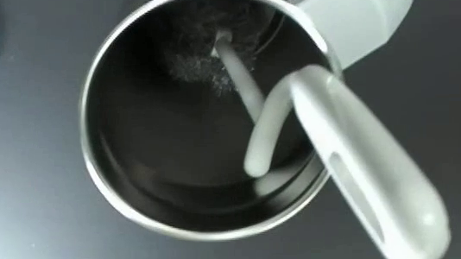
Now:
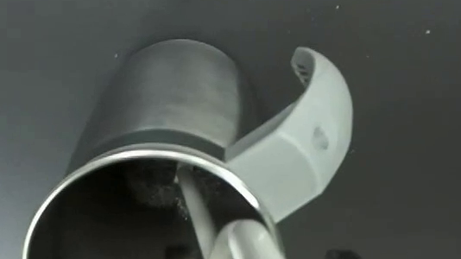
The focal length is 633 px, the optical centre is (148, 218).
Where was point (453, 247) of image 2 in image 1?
out of view
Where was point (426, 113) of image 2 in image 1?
out of view
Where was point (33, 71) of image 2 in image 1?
out of view
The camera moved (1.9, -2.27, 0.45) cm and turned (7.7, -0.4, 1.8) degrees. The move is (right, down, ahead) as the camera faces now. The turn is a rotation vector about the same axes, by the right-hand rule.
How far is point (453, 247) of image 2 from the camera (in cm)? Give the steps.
Match in image 1: out of view, so can't triangulate
Depth by eye ≈ 43.8 cm
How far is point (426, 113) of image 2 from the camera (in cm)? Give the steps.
Match in image 1: out of view, so can't triangulate
Depth by eye ≈ 40.5 cm
